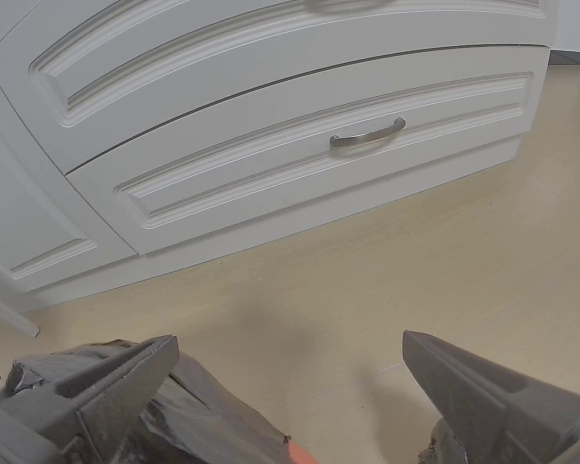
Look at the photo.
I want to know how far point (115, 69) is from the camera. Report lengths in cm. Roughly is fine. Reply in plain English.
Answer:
In camera coordinates, point (115, 69) has a depth of 18 cm.
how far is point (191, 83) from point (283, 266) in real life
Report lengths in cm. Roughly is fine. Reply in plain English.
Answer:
The actual distance between point (283, 266) and point (191, 83) is close to 30 cm.
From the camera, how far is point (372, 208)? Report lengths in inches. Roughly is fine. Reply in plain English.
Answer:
The z-distance from the camera to point (372, 208) is 17 in.
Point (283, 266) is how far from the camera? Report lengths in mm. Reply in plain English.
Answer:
Point (283, 266) sits 405 mm from the camera.
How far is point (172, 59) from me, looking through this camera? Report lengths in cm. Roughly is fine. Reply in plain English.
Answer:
The distance between the lens and point (172, 59) is 19 cm.
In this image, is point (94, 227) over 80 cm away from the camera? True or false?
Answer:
False
